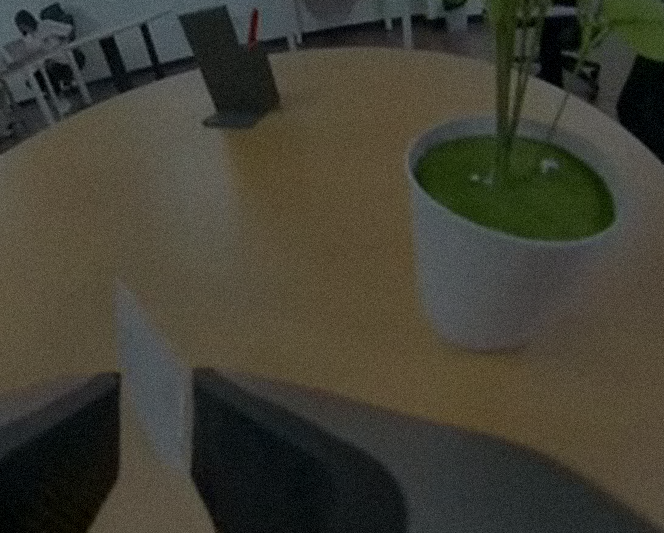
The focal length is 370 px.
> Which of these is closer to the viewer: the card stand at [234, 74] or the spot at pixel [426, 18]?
the card stand at [234, 74]
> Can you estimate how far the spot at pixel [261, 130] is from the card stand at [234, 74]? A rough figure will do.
approximately 8 centimetres
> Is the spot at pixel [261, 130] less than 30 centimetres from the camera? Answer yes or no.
no
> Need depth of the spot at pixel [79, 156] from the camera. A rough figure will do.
approximately 46 centimetres
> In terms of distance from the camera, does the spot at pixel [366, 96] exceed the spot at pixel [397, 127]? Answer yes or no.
yes
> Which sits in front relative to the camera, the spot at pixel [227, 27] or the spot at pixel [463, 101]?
the spot at pixel [227, 27]
